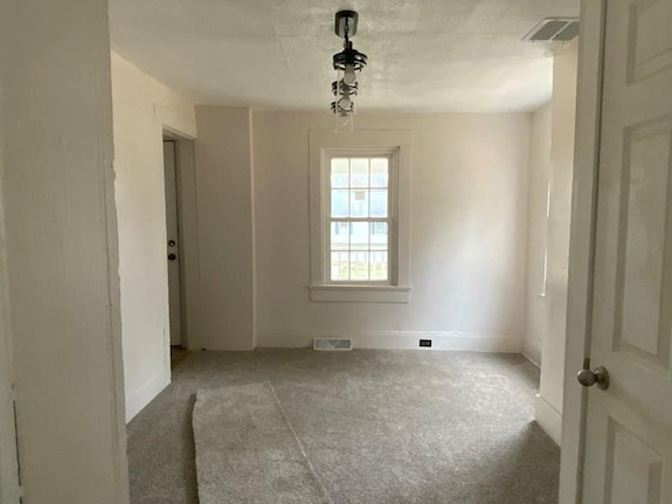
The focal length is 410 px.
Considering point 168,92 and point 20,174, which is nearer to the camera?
point 20,174

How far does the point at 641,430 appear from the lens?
3.32 feet

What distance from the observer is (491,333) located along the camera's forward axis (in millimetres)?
4151

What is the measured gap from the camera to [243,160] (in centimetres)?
394

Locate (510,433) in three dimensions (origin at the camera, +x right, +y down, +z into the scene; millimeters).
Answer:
(1109, 1154, 2590)

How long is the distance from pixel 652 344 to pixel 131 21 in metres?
2.52

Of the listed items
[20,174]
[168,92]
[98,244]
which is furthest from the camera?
[168,92]

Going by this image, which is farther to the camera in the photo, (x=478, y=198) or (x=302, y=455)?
(x=478, y=198)

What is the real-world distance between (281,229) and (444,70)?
2118mm

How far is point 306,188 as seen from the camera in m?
4.10

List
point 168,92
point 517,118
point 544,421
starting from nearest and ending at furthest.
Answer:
point 544,421, point 168,92, point 517,118

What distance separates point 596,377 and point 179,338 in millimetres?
3878

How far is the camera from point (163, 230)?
320cm

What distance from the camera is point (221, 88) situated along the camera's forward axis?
3.27m

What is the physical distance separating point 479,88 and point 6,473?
3514 mm

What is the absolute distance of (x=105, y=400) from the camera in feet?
1.89

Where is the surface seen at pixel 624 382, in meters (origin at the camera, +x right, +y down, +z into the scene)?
(0.76, 0.35, 1.08)

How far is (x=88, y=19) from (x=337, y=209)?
12.1 ft

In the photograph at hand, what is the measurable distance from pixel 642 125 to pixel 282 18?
1.66m

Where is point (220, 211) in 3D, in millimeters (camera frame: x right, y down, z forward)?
(-1119, -395, 3963)

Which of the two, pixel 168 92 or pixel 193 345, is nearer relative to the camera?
pixel 168 92

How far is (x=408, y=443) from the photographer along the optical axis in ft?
8.07

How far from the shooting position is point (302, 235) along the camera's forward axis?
415 cm
